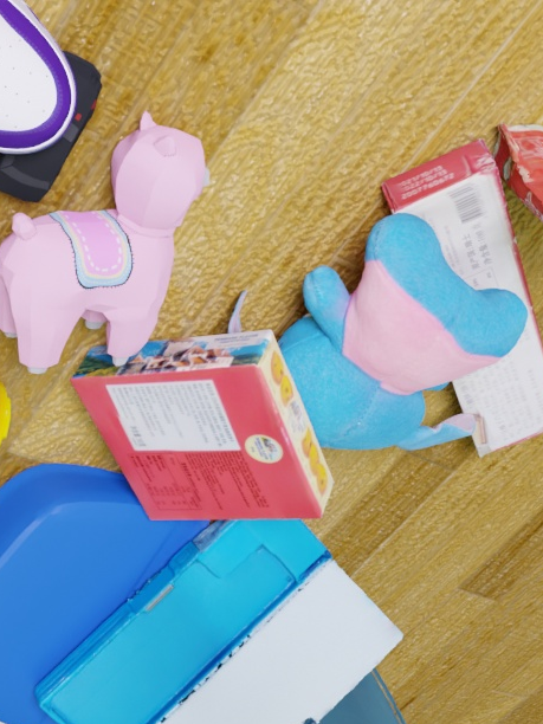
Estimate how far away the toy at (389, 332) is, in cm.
75.4
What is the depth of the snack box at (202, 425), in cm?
75.4
